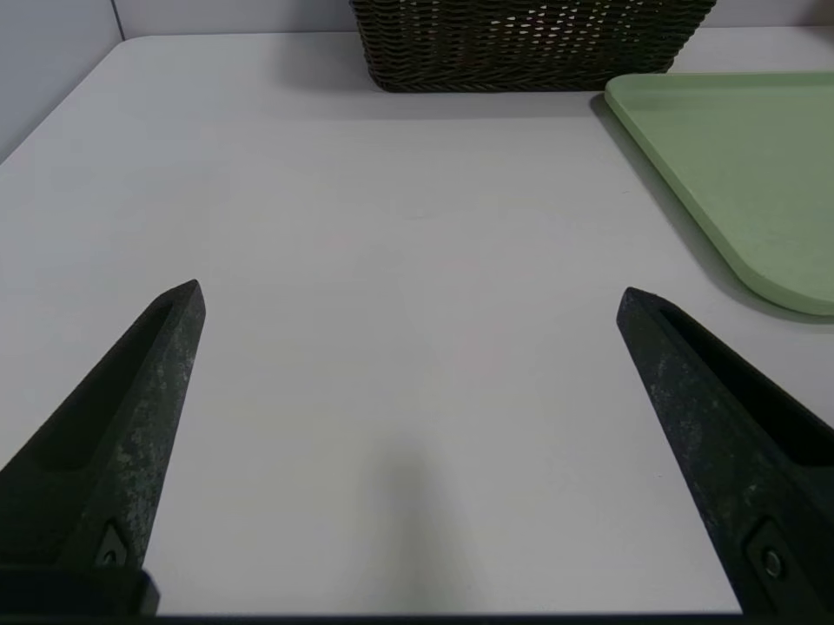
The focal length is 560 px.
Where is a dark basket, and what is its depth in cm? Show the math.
Position in the image: (443, 44)
Endpoints: (363, 45), (682, 45)
Apparent size = 682 − 363 = 319 px
True size ≈ 24.1 cm
Depth = focal length × true size ÷ apparent size = 560 × 24.1 ÷ 319 = 42.3 cm
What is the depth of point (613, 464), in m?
0.20
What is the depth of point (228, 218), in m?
0.32
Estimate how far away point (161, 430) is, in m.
0.09
